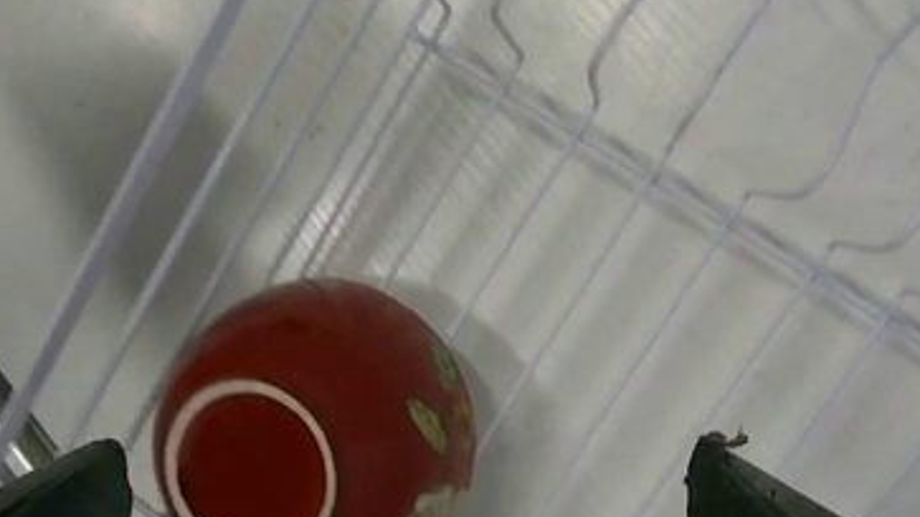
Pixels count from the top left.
Compared with the jaws, the dish rack at 759,84 is further to the right in the image.
For the red bowl at 313,432 to be centred across the width of the image, it must move to the right.
The vertical direction in the picture that takes the dish rack at 759,84 to the red bowl at 313,432 is down.
